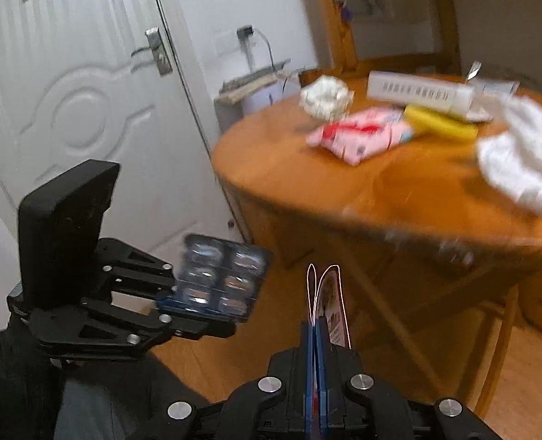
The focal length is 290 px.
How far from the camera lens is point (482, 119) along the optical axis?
0.227 meters

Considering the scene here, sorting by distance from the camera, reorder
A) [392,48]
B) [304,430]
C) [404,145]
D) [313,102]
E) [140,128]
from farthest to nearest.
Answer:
[392,48]
[140,128]
[313,102]
[404,145]
[304,430]

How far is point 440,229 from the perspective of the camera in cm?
12.4

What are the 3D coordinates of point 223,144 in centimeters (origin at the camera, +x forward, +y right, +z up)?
(37.7, -6.6, 10.3)

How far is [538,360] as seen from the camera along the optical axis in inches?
19.33

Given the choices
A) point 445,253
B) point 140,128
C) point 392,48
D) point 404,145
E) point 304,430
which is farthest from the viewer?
point 392,48

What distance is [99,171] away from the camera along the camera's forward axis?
7.26 inches

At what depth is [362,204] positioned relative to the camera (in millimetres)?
161

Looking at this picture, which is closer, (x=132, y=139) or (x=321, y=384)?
(x=321, y=384)

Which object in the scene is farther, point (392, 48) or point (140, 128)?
point (392, 48)

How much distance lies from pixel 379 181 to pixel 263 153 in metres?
0.142

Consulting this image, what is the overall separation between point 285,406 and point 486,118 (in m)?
0.323

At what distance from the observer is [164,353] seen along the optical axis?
1.043 metres

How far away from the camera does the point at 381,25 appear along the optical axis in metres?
1.410

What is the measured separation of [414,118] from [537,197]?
144 mm

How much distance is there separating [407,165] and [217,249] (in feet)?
0.469

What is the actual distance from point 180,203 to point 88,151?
48.2 cm

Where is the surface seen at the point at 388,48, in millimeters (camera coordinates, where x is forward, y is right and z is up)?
(1501, 707, 1147)

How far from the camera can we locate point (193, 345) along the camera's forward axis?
3.425 ft

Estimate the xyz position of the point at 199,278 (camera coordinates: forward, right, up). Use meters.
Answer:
(0.172, -0.045, -0.036)

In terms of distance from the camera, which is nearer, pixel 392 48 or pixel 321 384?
pixel 321 384

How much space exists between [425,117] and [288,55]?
1.254m

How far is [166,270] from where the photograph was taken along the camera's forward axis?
0.682ft
